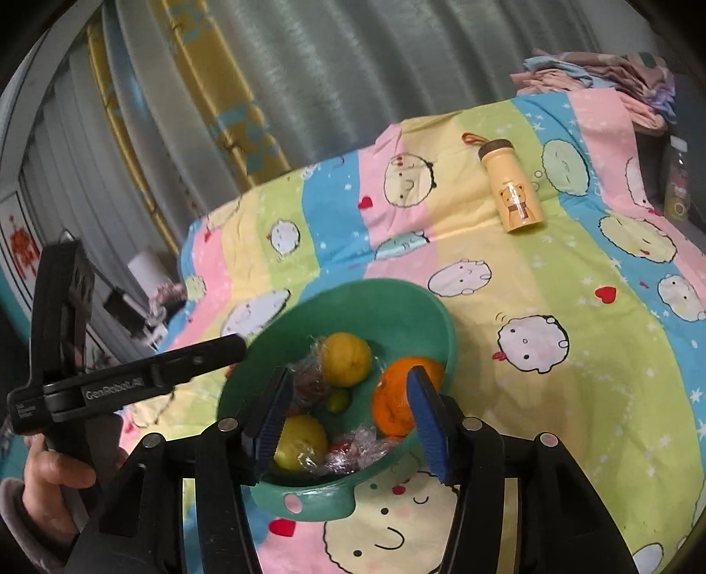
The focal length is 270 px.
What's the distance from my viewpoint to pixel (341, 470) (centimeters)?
17.2 centimeters
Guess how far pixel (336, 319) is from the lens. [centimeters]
29.2 centimeters
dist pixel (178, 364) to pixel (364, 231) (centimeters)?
42.2 centimeters
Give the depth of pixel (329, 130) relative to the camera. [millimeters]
781 millimeters
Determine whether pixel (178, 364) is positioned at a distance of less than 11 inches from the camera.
yes
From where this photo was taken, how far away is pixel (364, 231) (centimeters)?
49.3 centimeters
